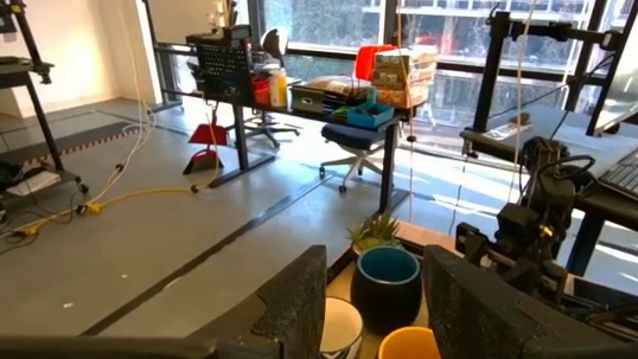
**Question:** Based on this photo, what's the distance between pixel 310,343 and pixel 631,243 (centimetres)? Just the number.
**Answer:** 308.7

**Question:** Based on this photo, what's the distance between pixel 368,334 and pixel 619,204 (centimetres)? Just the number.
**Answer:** 98.2

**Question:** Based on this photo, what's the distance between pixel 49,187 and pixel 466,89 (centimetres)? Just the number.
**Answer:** 354.6

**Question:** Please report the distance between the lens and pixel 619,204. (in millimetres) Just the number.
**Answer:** 1063

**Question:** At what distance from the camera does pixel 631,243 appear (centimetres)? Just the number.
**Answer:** 236.3

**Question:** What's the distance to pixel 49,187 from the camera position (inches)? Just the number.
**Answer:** 120.5

